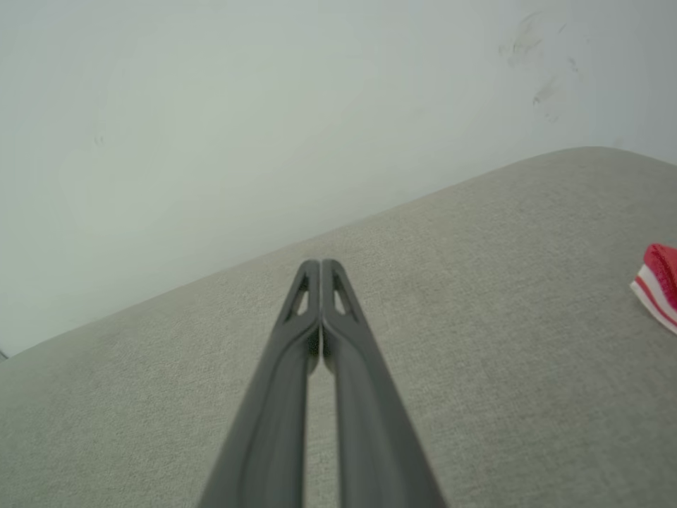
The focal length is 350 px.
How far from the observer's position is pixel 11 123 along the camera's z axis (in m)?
0.575

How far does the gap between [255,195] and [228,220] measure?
0.082 metres

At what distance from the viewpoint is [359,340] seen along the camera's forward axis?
0.075 meters

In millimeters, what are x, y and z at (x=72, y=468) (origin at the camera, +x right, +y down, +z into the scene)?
(-225, 182, 272)

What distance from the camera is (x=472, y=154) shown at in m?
0.642

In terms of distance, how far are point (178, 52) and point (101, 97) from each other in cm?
16.3

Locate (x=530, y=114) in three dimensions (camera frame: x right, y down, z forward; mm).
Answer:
(331, -241, 609)

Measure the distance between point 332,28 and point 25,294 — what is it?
0.903m

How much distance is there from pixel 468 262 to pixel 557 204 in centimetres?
11.7

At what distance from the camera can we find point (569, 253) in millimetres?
282

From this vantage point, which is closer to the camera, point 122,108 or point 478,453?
point 478,453

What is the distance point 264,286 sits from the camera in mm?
408

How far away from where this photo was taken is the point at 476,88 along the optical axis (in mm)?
585

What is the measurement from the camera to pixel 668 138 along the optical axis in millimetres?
637

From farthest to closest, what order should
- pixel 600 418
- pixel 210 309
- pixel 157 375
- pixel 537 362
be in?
pixel 210 309
pixel 157 375
pixel 537 362
pixel 600 418

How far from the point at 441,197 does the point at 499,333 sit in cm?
24.5

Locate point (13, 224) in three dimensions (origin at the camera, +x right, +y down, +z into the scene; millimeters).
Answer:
(-693, -62, 675)

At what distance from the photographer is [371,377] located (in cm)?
6.7

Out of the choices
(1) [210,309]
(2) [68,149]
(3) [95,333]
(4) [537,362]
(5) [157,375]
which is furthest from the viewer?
(2) [68,149]

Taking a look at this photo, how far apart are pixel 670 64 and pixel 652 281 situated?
24.12 inches

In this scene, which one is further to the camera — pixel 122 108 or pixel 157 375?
pixel 122 108

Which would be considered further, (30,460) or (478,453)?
(30,460)

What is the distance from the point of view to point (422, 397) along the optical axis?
221 mm
